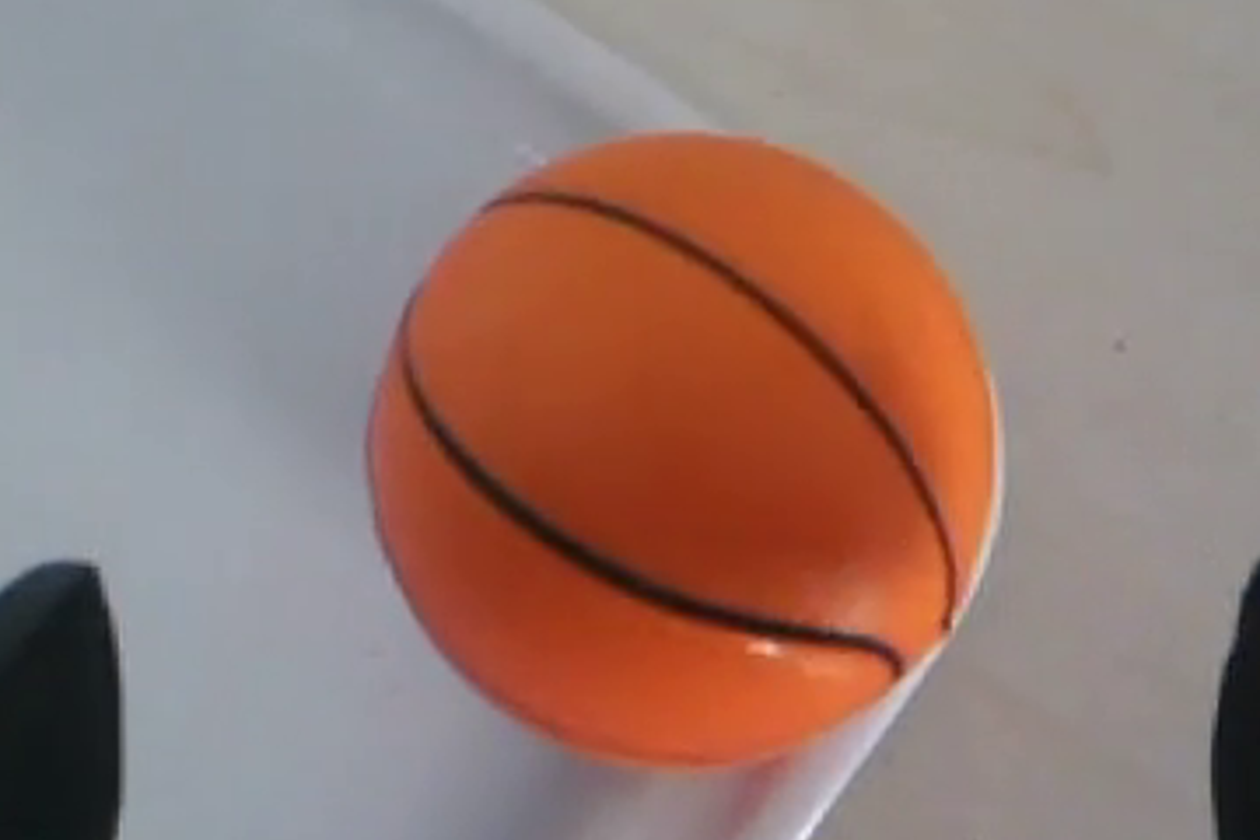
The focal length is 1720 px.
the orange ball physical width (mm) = 57
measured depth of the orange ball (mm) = 143
